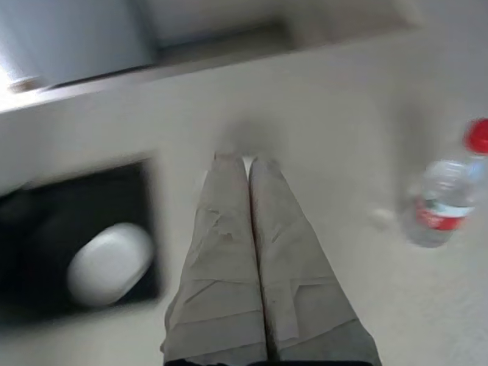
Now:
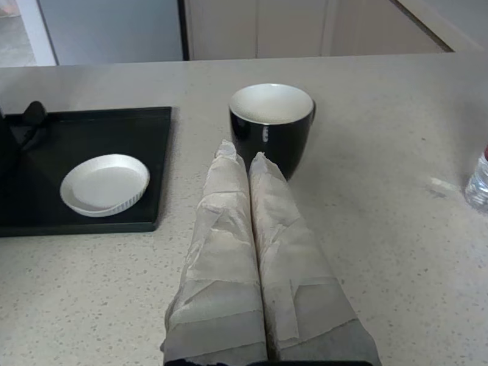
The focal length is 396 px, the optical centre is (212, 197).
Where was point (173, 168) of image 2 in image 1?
[161, 233]
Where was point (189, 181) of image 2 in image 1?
[177, 247]
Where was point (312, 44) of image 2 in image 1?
out of view
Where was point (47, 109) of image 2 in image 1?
[33, 176]
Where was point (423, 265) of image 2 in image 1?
[367, 306]
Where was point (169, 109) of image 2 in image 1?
[144, 162]
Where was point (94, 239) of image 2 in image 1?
[114, 322]
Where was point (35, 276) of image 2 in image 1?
[80, 365]
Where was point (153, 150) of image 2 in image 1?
[140, 214]
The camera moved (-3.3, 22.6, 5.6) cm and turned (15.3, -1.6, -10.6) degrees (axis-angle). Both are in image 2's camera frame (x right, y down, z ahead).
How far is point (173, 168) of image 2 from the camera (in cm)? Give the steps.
Same point in image 1: (161, 233)
Lens distortion: small
With the camera's turn undone = (161, 233) rotated by (-15.3, 1.6, 10.6) degrees = (153, 334)
Shift in y = 334 - 168 = 166 px
Pixels from centre = 334 - 197 = 137 px
Depth = (focal length * move down - pixels from centre * move ahead) / shift = (396 * 22.6 - 137 * 5.6) / 166 = (8949.6 - 767.2) / 166 = 8182.4 / 166 = 49.3 cm
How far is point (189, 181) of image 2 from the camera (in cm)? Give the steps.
Same point in image 1: (177, 247)
Lens distortion: small
With the camera's turn undone = (177, 247) rotated by (-15.3, 1.6, 10.6) degrees = (167, 353)
Shift in y = 353 - 181 = 172 px
Pixels from centre = 353 - 197 = 156 px
Depth = (focal length * move down - pixels from centre * move ahead) / shift = (396 * 22.6 - 156 * 5.6) / 172 = (8949.6 - 873.6) / 172 = 8076 / 172 = 47.0 cm
